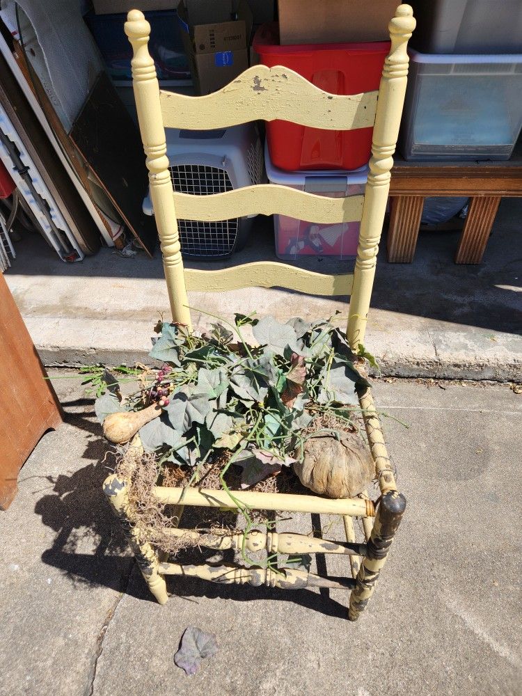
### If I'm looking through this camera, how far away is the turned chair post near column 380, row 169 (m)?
1.265 m

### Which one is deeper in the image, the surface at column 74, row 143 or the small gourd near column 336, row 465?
The surface at column 74, row 143

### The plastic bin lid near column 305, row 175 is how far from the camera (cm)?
200.1 cm

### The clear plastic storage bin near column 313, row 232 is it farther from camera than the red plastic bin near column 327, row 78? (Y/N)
Y

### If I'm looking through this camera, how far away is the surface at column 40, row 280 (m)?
2.236 m

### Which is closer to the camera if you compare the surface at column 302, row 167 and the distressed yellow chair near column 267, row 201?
The distressed yellow chair near column 267, row 201

